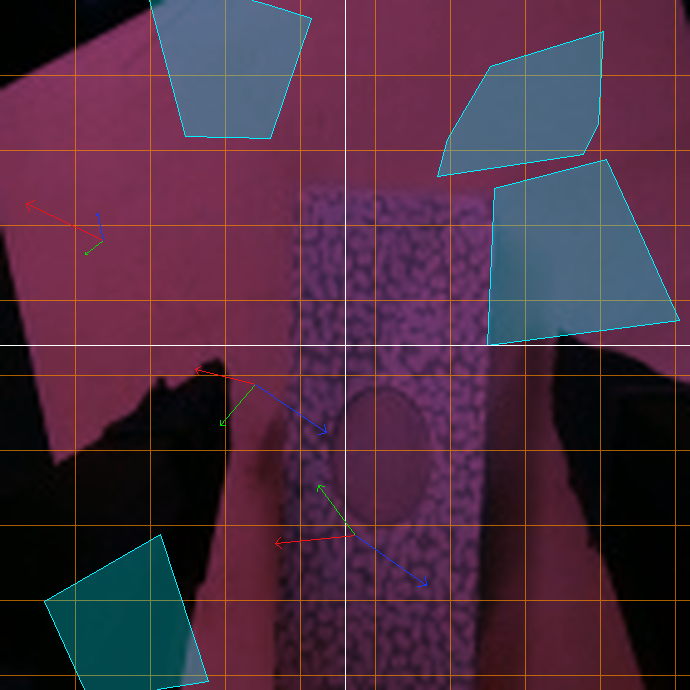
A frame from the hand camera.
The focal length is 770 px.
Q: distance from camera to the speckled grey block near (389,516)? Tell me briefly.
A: 12.8 centimeters.
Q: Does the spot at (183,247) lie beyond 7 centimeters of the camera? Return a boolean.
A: True
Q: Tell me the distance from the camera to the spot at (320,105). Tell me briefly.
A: It's 16.3 centimeters away.
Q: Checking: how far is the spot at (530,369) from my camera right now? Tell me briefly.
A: 15.3 centimeters or so.
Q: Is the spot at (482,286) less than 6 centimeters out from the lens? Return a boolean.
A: False
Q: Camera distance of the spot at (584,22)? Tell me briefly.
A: Roughly 15.4 centimeters.
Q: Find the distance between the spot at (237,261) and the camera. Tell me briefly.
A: That's 16.5 centimeters.
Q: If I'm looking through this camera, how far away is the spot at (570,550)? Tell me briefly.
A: Depth: 15.0 centimeters.
